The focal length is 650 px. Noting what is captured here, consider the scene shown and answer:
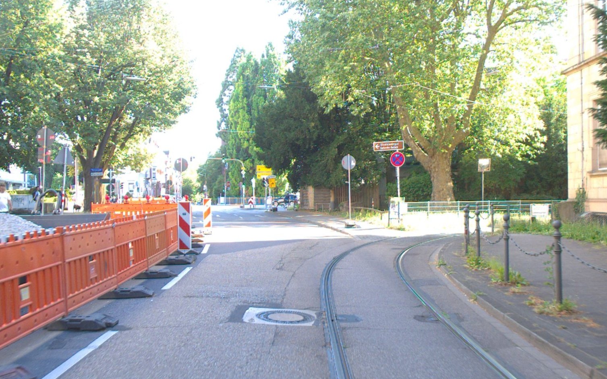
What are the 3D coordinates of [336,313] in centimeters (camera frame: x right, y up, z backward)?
(45, -159, -872)

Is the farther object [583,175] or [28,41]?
[28,41]

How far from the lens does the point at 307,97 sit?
4643 cm

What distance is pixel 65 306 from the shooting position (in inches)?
293

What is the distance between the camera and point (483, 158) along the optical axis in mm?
39833

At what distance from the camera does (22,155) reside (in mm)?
36671

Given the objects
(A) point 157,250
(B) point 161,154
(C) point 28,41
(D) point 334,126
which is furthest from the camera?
(B) point 161,154

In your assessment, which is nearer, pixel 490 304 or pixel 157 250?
pixel 490 304

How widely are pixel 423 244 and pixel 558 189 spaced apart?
2502 cm

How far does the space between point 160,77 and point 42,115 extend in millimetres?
11808

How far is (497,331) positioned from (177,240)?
33.3 ft

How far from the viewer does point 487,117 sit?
37224 mm

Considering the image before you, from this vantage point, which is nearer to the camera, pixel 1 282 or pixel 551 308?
pixel 1 282

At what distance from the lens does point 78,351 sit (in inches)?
257

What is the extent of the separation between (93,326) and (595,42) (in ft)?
27.8

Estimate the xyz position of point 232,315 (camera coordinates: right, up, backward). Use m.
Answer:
(-0.89, -1.52, -8.19)

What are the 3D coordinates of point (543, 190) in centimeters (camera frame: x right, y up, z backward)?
(1531, -3, -4132)

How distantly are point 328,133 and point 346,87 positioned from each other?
5.36m

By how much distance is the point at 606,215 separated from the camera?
2245 centimetres

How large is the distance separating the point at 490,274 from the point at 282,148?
120 ft

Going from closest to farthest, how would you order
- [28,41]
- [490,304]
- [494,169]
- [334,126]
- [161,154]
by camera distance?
[490,304] < [28,41] < [494,169] < [334,126] < [161,154]

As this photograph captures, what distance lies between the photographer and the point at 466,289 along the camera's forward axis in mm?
10359

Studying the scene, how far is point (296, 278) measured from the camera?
12174mm
